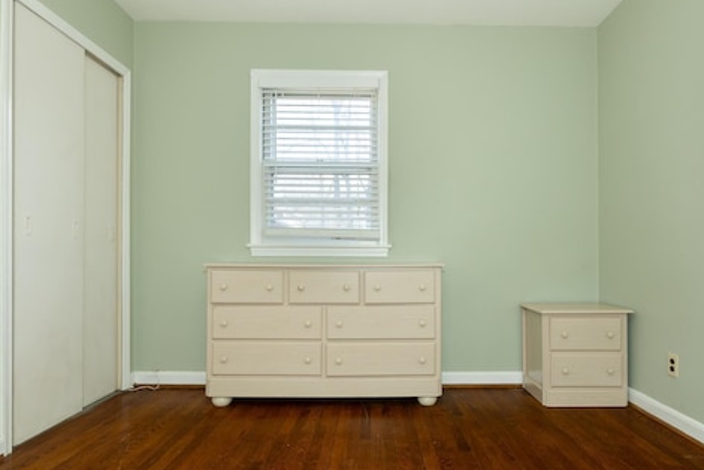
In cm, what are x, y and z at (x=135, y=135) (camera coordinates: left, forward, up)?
(151, 328, 69)

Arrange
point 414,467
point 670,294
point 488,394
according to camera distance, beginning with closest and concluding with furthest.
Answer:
point 414,467
point 670,294
point 488,394

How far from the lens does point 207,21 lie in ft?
10.9

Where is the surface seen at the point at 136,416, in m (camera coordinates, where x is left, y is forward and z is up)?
(1.24, 2.62, -1.06)

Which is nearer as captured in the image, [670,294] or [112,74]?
[670,294]

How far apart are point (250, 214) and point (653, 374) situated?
275 centimetres

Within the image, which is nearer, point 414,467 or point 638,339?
point 414,467

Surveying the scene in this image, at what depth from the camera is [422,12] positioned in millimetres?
3095

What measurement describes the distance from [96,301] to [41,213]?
2.37ft

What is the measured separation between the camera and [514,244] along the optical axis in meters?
3.13

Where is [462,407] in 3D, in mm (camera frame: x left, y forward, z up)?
(-691, 2669, -1074)

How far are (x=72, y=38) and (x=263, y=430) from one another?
8.02 ft

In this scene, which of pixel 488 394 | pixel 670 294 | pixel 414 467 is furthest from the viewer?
pixel 488 394

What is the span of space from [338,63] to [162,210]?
5.30ft

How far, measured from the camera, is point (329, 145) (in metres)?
3.26

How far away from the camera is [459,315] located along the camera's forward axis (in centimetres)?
312

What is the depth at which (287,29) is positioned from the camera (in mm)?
3279

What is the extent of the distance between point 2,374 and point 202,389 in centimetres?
122

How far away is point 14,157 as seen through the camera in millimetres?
2279

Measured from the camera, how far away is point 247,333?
2744 millimetres

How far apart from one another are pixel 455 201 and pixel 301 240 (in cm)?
113

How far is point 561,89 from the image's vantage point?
3.18m

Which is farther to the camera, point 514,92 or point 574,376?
point 514,92
